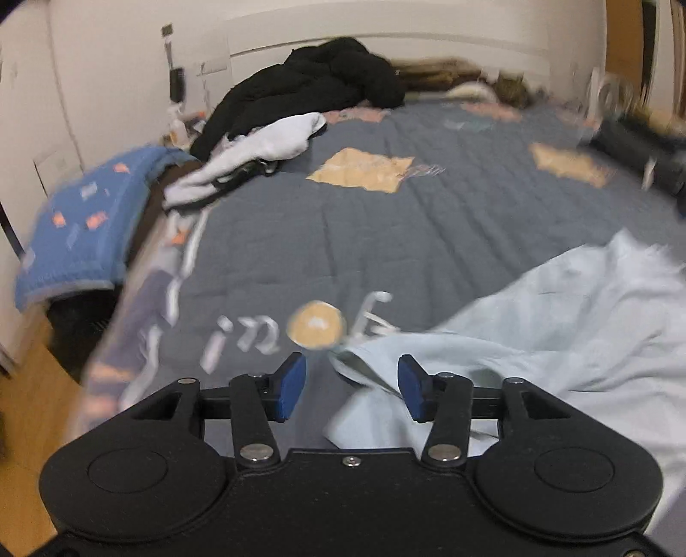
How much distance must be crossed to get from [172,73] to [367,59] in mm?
1023

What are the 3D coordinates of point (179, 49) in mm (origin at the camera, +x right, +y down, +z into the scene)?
(-881, -1195, 1133)

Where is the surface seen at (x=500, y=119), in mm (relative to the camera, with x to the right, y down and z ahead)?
(523, -577, 940)

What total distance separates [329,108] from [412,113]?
302 mm

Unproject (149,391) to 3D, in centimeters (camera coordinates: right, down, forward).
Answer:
(-20.5, 11.0, 26.5)

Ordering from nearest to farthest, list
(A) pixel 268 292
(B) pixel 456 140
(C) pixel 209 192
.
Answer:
(A) pixel 268 292 → (C) pixel 209 192 → (B) pixel 456 140

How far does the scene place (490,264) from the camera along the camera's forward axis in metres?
0.379

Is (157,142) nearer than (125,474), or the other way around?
(125,474)

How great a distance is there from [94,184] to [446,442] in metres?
0.962

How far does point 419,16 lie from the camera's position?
3.672 feet

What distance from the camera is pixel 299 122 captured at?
700 millimetres

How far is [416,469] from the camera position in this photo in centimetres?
5.9

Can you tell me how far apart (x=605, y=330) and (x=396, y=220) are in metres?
0.328

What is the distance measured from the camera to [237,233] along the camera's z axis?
0.474 meters

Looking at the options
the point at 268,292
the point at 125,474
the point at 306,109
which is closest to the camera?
the point at 125,474

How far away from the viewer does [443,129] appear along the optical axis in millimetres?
824

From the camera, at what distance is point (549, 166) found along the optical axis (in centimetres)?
64.3

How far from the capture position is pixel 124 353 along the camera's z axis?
1.002 feet

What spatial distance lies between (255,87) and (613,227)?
125.9cm

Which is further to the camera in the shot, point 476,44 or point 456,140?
point 476,44

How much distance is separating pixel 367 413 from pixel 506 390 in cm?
15.8

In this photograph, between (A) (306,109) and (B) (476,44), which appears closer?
(A) (306,109)

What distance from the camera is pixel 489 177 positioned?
58.3 centimetres
